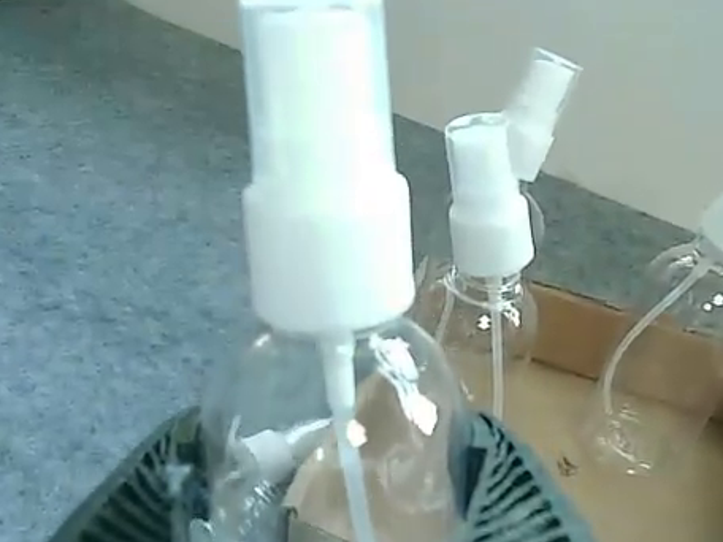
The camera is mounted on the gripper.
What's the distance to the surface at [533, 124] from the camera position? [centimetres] 24.3 centimetres
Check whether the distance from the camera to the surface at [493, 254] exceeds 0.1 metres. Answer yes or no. Yes
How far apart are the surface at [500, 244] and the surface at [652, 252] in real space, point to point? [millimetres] 266 millimetres
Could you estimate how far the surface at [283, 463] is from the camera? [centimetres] 10.7 centimetres
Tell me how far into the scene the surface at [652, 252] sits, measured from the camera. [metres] 0.427 metres
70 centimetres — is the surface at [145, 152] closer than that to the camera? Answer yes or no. Yes
